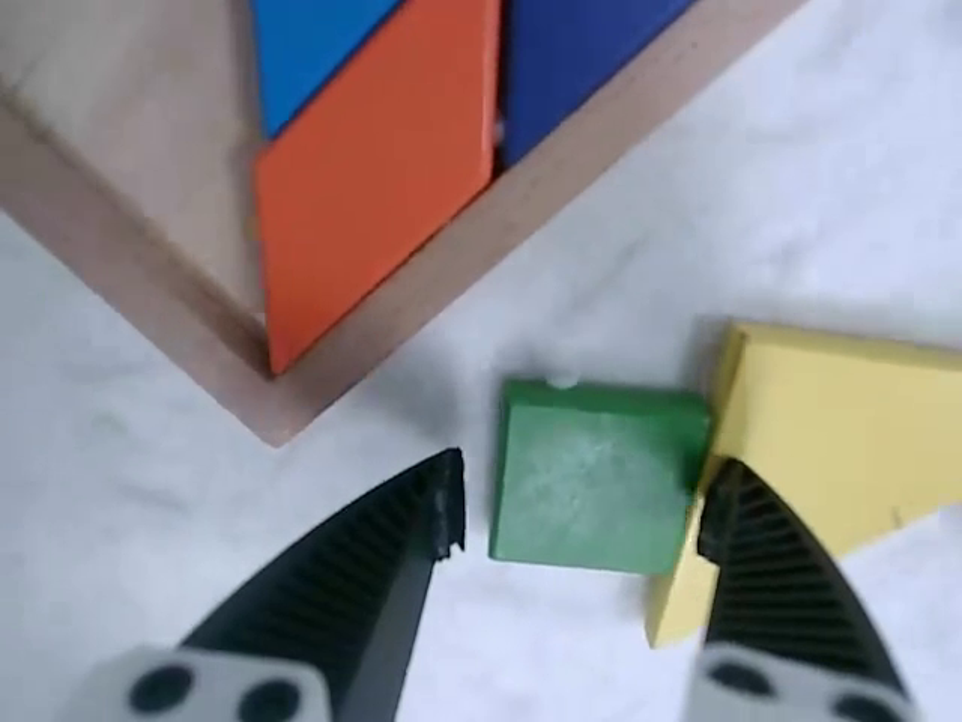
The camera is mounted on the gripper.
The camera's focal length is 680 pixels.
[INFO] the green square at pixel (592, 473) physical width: 0.04 m
